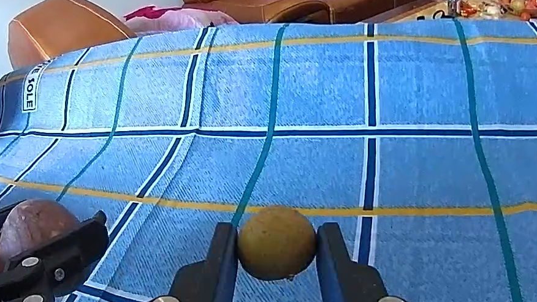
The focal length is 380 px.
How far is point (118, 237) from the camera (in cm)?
22.2
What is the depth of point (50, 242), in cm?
12.7
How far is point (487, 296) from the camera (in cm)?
14.7
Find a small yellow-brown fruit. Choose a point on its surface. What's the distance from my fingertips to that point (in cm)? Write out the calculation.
Where the fingertips would meet: pixel (276, 240), depth ≈ 12.9 cm
Small yellow-brown fruit: pixel (276, 243), depth ≈ 10.8 cm
Ahead = object depth - fingertip depth = 10.8 - 12.9 = -2.1 cm
Right of the fingertips ≈ 0.0 cm
Down from the fingertips ≈ -0.5 cm
Straight-line distance = sqrt(ahead^2 + right^2 + down^2) = sqrt((-2.1)^2 + 0.0^2 + (-0.5)^2) = 2.2 cm
